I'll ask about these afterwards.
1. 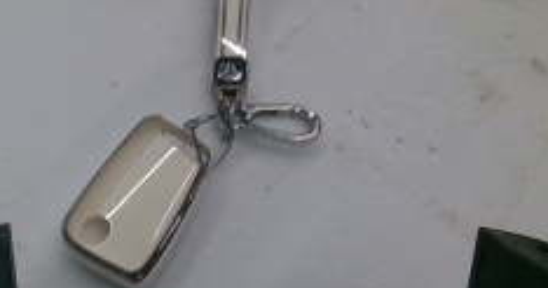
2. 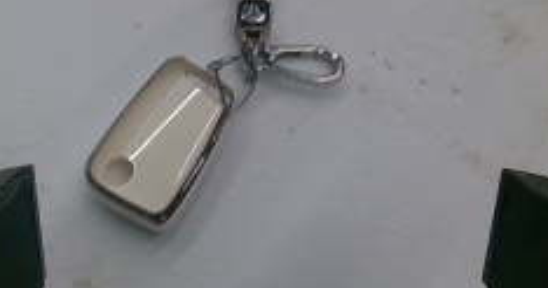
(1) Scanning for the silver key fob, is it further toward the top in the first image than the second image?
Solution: no
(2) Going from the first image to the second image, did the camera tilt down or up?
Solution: down
